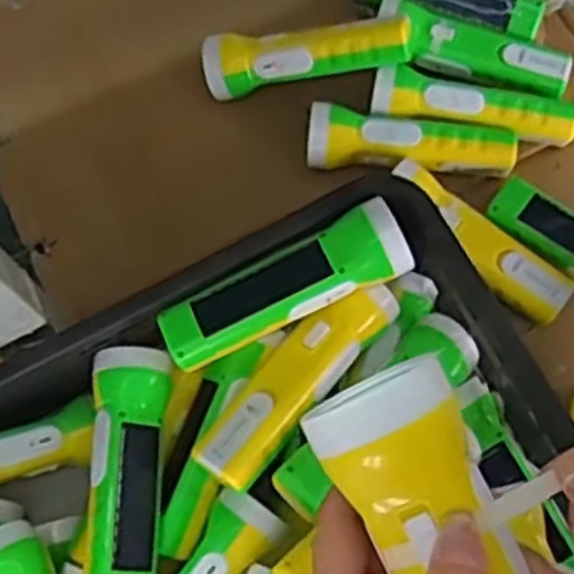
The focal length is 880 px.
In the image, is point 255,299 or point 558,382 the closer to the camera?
point 255,299

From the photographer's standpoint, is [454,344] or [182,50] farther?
[182,50]

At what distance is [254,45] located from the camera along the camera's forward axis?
0.726 meters

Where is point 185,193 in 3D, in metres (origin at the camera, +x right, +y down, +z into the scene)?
(-0.085, -0.079, 0.752)

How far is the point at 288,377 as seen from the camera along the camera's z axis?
0.578 meters

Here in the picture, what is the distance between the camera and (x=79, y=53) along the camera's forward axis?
790mm

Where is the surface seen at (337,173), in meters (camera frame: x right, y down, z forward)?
(0.042, -0.094, 0.728)

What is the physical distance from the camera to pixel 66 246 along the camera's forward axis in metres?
0.741

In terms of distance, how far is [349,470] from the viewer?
0.301 meters

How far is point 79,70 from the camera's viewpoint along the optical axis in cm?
78.6

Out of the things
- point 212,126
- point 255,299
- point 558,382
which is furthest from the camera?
point 212,126

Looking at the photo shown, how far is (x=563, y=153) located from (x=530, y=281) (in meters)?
0.135

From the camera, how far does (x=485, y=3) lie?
742mm

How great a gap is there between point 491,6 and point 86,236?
393mm

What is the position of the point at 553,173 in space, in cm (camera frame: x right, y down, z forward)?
(22.5, -9.6, 73.1)

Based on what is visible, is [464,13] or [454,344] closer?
[454,344]

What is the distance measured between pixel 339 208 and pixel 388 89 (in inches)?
6.73

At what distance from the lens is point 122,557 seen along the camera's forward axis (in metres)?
0.553

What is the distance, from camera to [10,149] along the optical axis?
760 mm

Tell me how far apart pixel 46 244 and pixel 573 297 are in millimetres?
429

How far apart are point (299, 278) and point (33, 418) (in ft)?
0.716

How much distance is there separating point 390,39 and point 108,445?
0.372 meters

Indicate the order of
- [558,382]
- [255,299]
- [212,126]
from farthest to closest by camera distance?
[212,126], [558,382], [255,299]
